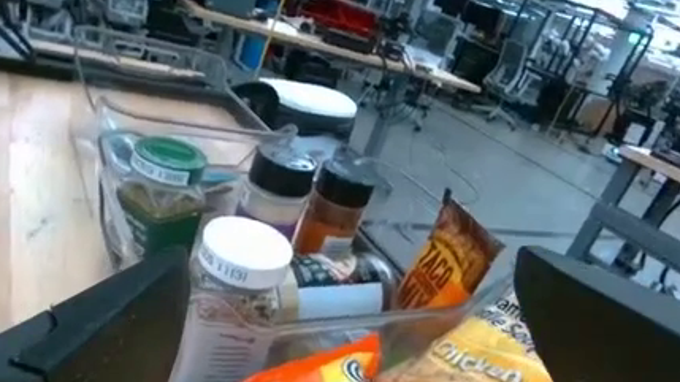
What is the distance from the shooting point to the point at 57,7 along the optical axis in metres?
2.087

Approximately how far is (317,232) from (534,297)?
0.962 ft

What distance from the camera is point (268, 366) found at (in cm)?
26.3

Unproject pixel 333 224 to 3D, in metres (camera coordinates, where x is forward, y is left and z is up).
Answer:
(0.390, 0.006, -0.025)

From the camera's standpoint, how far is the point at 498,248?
321mm

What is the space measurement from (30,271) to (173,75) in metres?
0.507

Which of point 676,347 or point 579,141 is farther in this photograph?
point 579,141

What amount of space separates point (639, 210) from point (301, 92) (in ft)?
5.981

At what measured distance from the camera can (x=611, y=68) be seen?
552.9cm

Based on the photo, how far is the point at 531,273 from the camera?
104 mm

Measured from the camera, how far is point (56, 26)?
6.790ft

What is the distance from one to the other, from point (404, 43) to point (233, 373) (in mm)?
3296

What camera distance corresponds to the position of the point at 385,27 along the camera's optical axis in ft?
11.137

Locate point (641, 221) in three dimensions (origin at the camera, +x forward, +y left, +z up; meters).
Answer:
(2.417, -1.356, -0.135)

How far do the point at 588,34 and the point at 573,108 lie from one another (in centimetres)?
78.2

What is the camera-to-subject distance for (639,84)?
206.52 inches

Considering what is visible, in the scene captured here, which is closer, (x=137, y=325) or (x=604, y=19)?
(x=137, y=325)

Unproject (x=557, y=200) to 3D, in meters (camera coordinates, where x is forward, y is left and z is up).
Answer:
(4.362, -1.778, -0.075)

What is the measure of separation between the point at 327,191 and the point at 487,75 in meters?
5.804

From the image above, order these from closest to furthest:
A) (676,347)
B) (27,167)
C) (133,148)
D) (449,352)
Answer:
(676,347), (449,352), (133,148), (27,167)

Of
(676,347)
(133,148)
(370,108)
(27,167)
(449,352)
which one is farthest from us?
(370,108)

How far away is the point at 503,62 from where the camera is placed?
18.869ft
